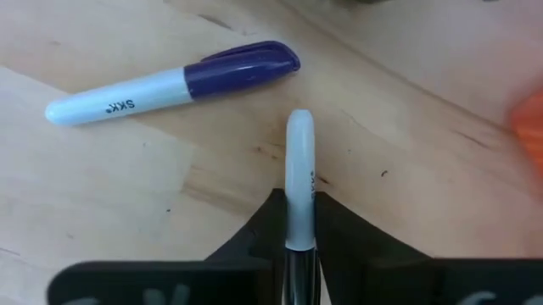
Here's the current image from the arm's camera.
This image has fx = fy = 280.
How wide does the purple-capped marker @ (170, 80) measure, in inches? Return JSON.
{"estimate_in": 0.4}
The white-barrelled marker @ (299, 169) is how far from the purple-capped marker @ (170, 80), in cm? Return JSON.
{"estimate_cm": 5.0}
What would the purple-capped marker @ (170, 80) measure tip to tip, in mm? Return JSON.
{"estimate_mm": 85}
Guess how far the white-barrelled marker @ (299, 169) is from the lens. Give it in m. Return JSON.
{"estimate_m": 0.090}
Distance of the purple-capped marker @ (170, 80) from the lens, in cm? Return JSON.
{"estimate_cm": 8.7}
